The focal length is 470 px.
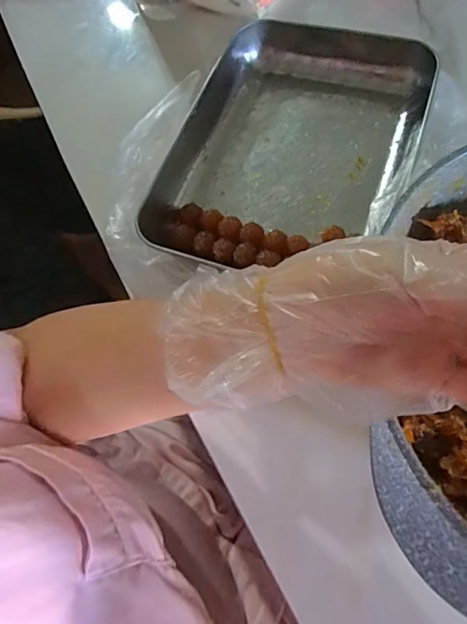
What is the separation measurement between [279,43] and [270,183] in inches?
5.92

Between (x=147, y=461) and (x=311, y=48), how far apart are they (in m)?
0.424

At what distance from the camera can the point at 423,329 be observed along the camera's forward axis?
0.633 feet

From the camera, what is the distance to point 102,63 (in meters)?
0.535

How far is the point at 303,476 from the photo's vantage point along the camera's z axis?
334 mm

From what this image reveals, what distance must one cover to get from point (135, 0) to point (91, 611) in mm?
576

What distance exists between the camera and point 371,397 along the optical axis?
0.720 feet

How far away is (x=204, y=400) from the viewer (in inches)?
8.88

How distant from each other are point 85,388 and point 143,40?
403 millimetres

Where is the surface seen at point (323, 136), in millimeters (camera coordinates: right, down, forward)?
(84, -163, 410)

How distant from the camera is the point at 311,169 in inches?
15.73

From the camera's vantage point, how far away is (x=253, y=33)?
16.70 inches

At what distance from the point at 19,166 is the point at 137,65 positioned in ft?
5.121

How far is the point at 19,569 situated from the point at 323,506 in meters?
0.178

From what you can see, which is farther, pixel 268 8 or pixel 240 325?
pixel 268 8

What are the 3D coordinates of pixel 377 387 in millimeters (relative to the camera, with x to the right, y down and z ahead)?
(66, 33, 217)

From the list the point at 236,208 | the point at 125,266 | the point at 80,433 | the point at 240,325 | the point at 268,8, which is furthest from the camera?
the point at 268,8

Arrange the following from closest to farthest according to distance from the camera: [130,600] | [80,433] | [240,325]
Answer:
1. [240,325]
2. [130,600]
3. [80,433]

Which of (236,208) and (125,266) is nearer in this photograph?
(125,266)

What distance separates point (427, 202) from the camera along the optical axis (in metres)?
0.313

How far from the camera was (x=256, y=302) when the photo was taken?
0.225 meters

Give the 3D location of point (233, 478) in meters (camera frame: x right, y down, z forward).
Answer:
(0.003, 0.109, 0.345)

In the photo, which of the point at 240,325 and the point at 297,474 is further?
the point at 297,474
